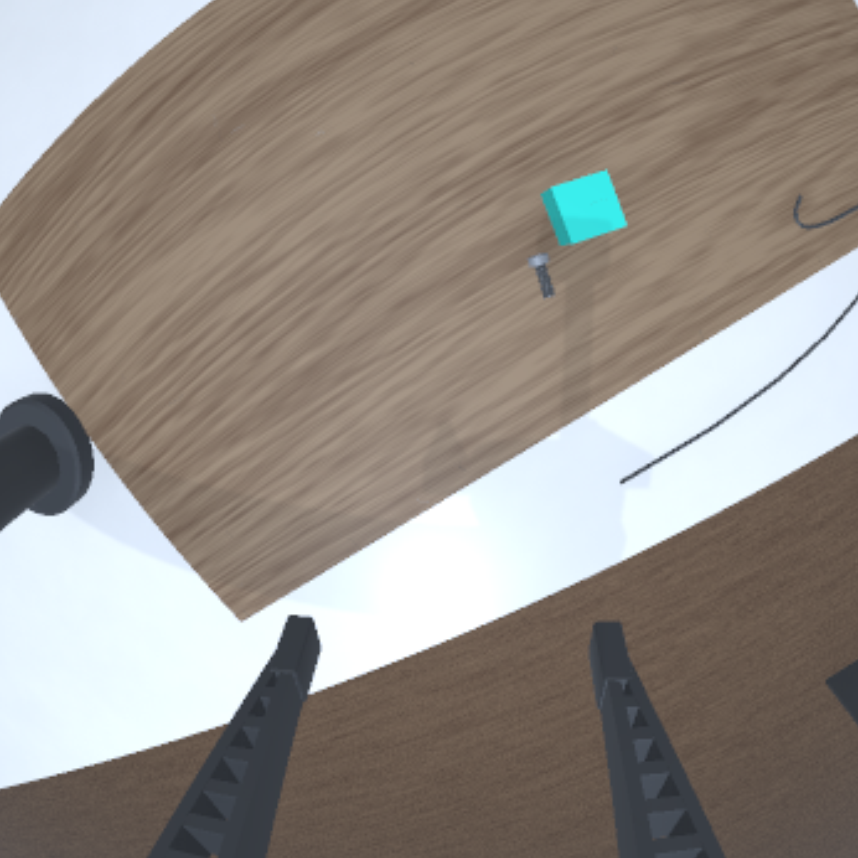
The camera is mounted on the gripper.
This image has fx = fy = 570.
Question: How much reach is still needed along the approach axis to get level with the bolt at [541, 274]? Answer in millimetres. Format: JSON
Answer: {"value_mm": 228}

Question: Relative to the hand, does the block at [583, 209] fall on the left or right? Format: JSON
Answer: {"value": "right"}

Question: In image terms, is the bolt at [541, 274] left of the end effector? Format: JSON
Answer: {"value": false}

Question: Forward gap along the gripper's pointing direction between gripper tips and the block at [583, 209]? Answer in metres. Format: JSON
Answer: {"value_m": 0.212}

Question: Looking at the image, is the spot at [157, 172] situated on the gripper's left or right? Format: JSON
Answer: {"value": "left"}

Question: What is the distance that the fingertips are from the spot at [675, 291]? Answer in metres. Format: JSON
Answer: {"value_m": 0.276}

